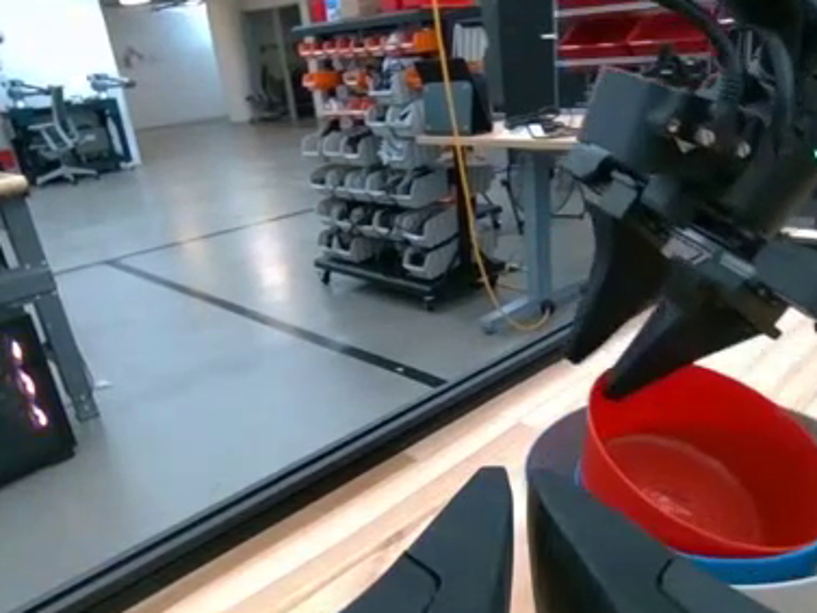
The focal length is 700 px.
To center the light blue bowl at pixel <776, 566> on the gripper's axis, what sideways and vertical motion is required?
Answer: right by 102 mm / down by 89 mm
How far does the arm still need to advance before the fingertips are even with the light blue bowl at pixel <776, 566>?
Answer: 113 mm
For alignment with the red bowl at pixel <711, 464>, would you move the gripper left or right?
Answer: right
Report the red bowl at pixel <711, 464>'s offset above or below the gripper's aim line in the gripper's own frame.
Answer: down by 94 mm
